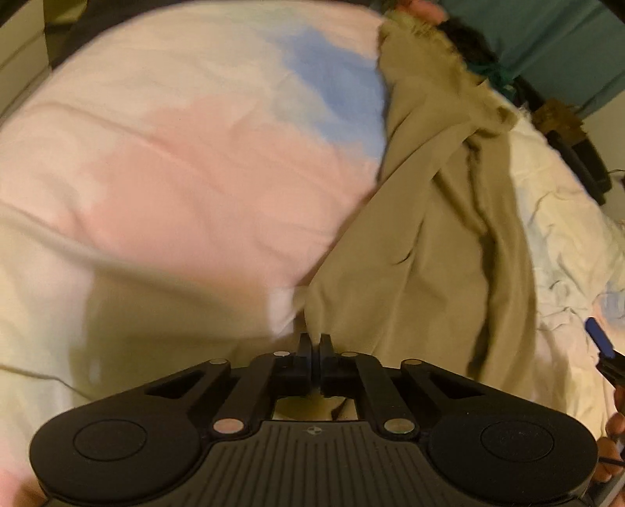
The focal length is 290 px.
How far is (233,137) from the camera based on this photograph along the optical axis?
0.198 m

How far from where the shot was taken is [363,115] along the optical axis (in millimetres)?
272

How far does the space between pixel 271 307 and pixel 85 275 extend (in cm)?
11.1

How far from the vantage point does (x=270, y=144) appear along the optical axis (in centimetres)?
20.9

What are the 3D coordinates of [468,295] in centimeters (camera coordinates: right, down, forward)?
(13.7, 2.2, 23.0)

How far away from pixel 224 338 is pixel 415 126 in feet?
0.846

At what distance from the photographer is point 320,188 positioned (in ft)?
0.698

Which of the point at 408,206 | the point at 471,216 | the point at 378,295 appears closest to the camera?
the point at 378,295

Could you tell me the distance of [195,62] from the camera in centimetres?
21.3

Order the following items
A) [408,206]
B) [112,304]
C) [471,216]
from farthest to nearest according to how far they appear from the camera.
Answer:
1. [471,216]
2. [408,206]
3. [112,304]

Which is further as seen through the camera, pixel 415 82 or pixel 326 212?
pixel 415 82

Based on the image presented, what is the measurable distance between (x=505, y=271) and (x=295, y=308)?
215 mm

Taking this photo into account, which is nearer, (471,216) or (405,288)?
(405,288)

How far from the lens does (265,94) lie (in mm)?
227

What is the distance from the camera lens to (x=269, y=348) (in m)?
0.158

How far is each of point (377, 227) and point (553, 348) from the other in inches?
12.60

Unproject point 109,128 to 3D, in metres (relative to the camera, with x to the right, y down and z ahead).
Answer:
(-0.155, -0.108, 0.160)

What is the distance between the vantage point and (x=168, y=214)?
16.0 centimetres

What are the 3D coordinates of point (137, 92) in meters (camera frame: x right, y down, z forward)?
(-0.150, -0.152, 0.179)

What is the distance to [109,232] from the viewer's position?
139 mm

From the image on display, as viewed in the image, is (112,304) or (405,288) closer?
(112,304)

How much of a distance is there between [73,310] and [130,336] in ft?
0.126

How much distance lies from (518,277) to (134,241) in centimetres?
33.7
